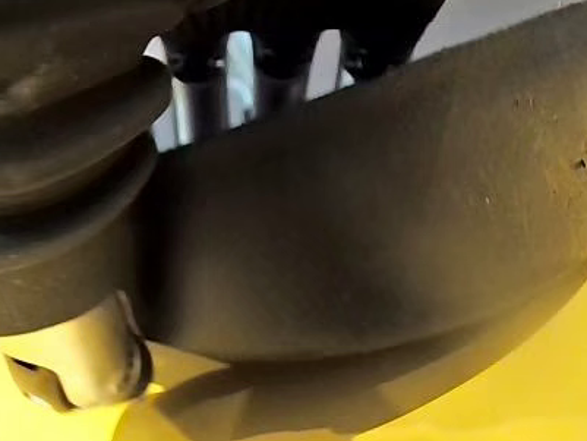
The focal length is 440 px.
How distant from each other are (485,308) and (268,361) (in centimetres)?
4.8

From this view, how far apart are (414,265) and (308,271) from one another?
2.2 centimetres

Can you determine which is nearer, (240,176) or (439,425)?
(240,176)

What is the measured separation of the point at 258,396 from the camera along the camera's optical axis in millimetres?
92

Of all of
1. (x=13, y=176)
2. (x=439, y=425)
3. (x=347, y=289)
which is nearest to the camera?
(x=13, y=176)

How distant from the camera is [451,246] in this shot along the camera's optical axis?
0.294 feet

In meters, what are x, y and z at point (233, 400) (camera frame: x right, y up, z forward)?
(-0.013, -0.039, 0.094)

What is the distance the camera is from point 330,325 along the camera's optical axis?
8.5 centimetres

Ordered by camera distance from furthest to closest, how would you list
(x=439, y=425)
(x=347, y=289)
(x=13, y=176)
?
1. (x=439, y=425)
2. (x=347, y=289)
3. (x=13, y=176)

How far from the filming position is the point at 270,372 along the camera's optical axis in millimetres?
86

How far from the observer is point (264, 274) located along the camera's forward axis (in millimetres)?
73

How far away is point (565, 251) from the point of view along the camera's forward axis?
9.6 centimetres

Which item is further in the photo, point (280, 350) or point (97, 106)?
point (280, 350)

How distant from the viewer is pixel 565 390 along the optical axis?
0.118 metres

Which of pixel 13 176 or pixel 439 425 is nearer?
pixel 13 176

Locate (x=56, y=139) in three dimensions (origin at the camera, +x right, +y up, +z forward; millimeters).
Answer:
(-33, 11, 58)

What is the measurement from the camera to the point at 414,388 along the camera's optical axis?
0.092 meters

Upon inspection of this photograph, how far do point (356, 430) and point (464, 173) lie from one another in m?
0.064

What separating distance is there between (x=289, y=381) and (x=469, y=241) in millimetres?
44

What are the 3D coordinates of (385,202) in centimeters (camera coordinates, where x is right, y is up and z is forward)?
(1.8, 0.3, 9.2)

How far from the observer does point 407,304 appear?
80 mm

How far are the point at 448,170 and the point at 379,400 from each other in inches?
1.98
